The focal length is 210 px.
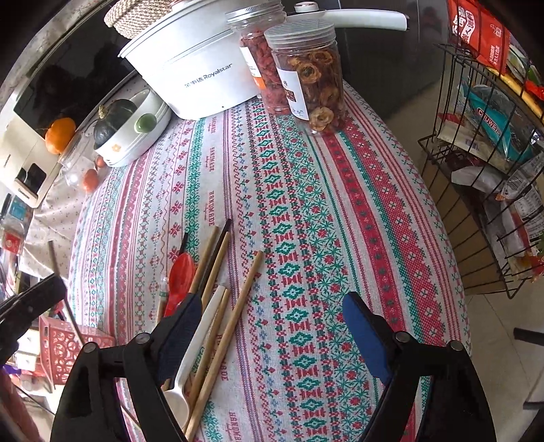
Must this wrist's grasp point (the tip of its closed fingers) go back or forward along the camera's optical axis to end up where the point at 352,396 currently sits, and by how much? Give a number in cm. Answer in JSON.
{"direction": "back", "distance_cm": 1.9}

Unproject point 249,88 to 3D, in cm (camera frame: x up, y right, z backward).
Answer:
(19.9, -3.2, -22.4)

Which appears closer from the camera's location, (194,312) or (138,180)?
(194,312)

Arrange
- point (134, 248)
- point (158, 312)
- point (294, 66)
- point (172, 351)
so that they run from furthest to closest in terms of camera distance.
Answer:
1. point (134, 248)
2. point (158, 312)
3. point (294, 66)
4. point (172, 351)

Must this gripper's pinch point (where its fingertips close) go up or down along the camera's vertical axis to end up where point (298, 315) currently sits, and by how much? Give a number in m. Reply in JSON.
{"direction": "down", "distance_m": 0.019}

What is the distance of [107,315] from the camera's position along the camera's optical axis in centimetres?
20.6

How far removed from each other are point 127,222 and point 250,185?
0.196 m

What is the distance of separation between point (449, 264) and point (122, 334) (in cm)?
34.5

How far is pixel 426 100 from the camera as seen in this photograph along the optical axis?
20.70 inches

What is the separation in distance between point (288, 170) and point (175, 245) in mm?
139

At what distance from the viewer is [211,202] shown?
0.687 feet

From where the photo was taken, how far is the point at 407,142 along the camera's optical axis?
48.8cm

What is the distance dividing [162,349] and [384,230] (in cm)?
16.0

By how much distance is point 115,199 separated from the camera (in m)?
0.281

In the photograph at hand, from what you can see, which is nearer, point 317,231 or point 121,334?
point 317,231

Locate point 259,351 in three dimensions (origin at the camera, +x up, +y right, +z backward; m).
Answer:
(-0.085, -0.011, -0.144)

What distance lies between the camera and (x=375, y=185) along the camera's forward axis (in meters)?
0.163

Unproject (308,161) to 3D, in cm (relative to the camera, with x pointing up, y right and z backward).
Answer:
(7.6, 3.4, -19.2)

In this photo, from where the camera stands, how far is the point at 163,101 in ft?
0.882

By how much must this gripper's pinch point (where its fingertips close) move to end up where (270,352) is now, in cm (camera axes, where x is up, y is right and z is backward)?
(-4.9, -0.3, -1.2)

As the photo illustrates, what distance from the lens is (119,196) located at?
0.280m

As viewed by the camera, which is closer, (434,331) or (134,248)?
(434,331)

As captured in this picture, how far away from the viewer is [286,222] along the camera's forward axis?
0.178 metres

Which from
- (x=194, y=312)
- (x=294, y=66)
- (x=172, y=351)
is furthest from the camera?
(x=294, y=66)

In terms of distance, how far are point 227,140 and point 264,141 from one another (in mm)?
52

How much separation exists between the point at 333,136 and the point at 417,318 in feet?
0.615

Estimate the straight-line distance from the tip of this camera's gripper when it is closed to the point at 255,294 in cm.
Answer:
3.7
